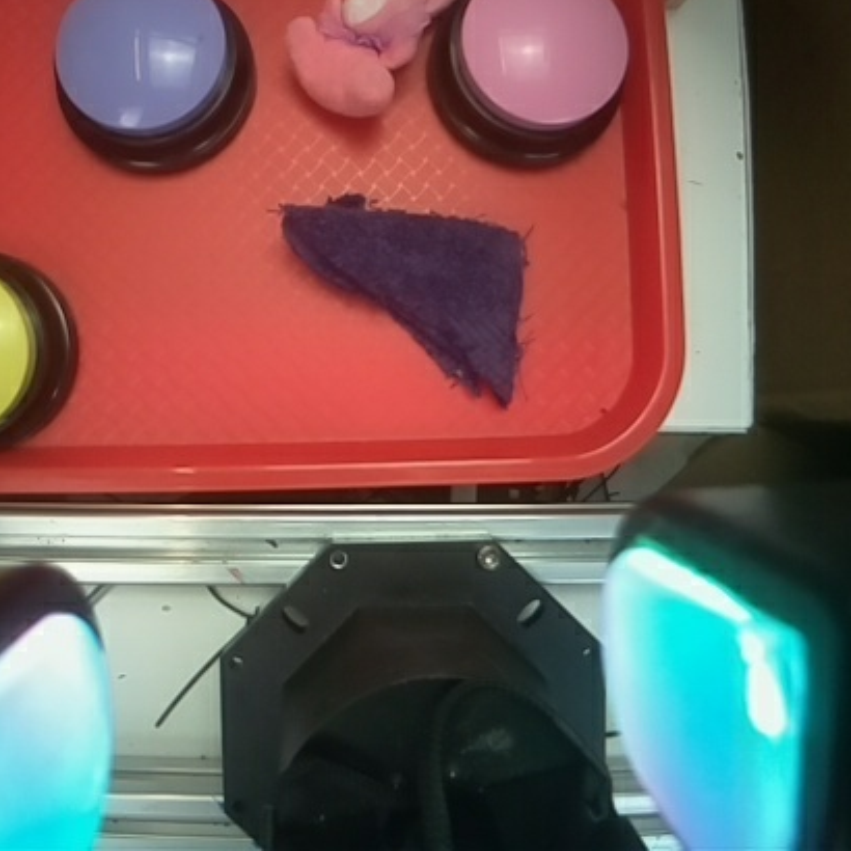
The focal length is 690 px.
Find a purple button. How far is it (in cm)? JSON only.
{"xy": [150, 61], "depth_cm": 27.1}
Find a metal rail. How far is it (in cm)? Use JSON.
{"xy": [146, 522], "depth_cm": 28.6}
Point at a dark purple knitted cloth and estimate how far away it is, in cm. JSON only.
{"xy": [434, 285], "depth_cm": 29.1}
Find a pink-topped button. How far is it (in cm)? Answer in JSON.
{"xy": [536, 57], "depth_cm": 28.2}
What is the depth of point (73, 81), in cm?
27.4
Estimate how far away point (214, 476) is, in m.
0.289
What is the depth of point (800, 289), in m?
0.316
